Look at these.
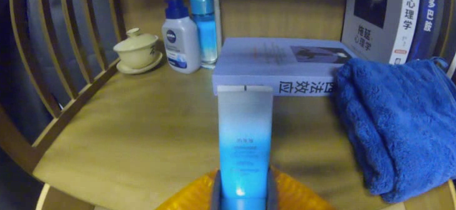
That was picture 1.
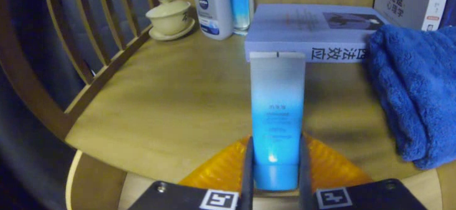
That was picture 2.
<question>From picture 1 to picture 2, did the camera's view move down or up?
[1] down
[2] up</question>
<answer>1</answer>
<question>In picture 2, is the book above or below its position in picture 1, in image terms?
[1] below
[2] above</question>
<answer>2</answer>
